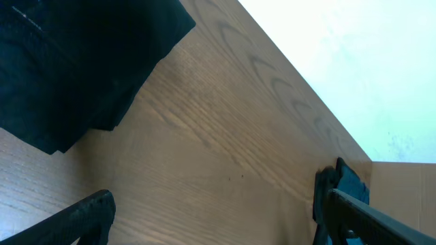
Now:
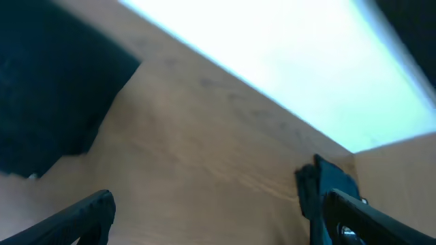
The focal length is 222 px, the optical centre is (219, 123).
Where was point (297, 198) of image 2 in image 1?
[312, 200]
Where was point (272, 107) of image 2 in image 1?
[311, 98]
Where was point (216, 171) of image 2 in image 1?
[243, 162]
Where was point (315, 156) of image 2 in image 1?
[338, 159]
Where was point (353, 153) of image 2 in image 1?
[373, 161]
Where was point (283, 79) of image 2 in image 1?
[336, 73]
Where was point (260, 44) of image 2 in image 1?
[328, 28]
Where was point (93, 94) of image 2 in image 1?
[136, 63]
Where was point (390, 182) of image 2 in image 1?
[403, 200]
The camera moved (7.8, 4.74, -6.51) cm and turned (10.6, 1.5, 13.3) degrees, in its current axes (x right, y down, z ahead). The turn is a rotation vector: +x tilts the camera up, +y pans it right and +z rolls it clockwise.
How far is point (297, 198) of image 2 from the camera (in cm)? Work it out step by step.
Match in image 1: (312, 200)
Lens distortion: small
Corrected for the turn = (312, 200) rotated by (-10.6, -1.5, -13.3) degrees = (333, 223)
Disparity in x = 333 − 297 = 36 px
Pixels from centre = 333 − 219 = 114 px
Depth = (focal length × move right − pixels from centre × move ahead) ÷ disparity = (222 × 7.8 − 114 × (-6.51)) ÷ 36 = (1731.6 − (-742.14)) ÷ 36 = 2473.74 ÷ 36 = 68.7 cm
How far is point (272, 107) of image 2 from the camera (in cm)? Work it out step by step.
Match in image 1: (311, 98)
Lens distortion: small
Corrected for the turn = (311, 98) rotated by (-10.6, -1.5, -13.3) degrees = (300, 119)
Disparity in x = 300 − 272 = 28 px
Pixels from centre = 300 − 219 = 81 px
Depth = (focal length × move right − pixels from centre × move ahead) ÷ disparity = (222 × 7.8 − 81 × (-6.51)) ÷ 28 = (1731.6 − (-527.31)) ÷ 28 = 2258.91 ÷ 28 = 80.7 cm
